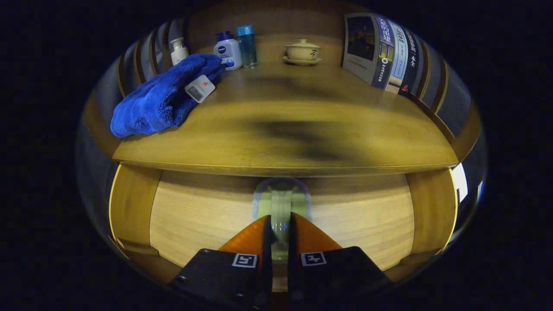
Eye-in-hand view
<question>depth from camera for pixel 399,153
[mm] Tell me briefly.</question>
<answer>In this image, the depth of pixel 399,153 is roughly 93 mm.</answer>
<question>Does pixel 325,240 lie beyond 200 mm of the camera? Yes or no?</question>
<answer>No</answer>
